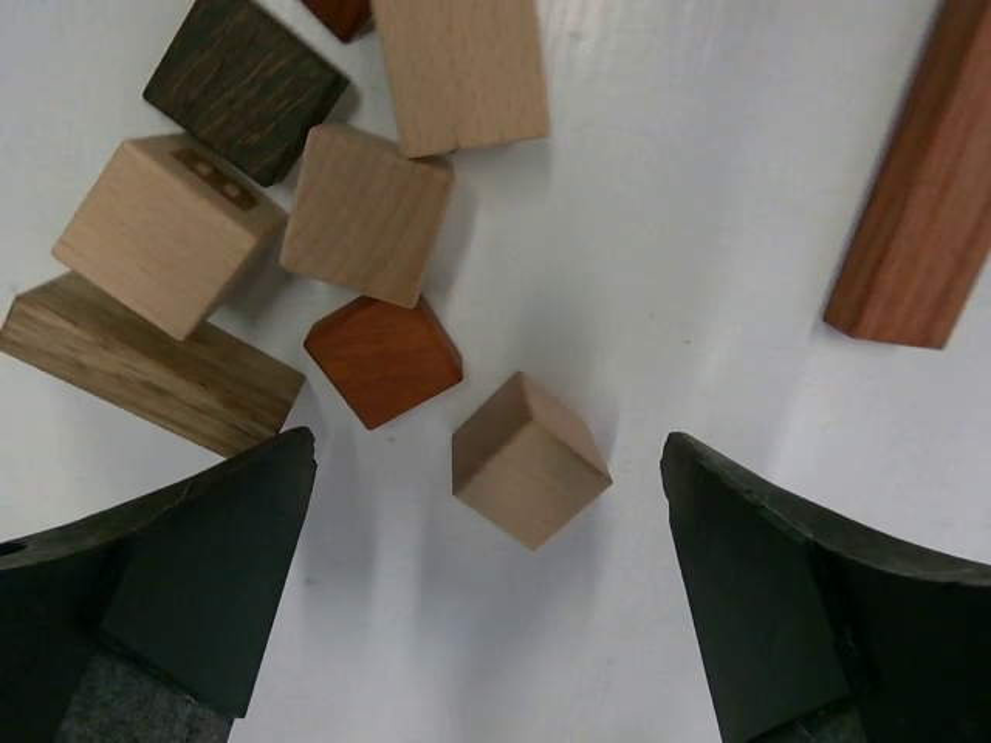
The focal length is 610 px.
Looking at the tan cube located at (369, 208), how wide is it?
roughly 1.1 inches
